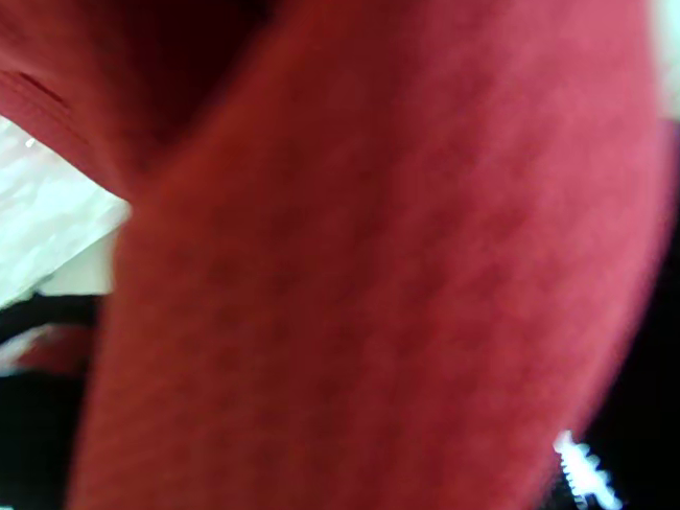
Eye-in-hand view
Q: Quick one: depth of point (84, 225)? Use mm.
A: Its depth is about 403mm.
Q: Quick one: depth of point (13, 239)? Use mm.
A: Its depth is about 347mm.
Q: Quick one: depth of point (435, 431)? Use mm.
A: Its depth is about 52mm.
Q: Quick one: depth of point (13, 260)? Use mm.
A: Its depth is about 368mm.
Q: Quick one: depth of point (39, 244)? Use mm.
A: Its depth is about 377mm.
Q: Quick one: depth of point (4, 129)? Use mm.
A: Its depth is about 263mm.
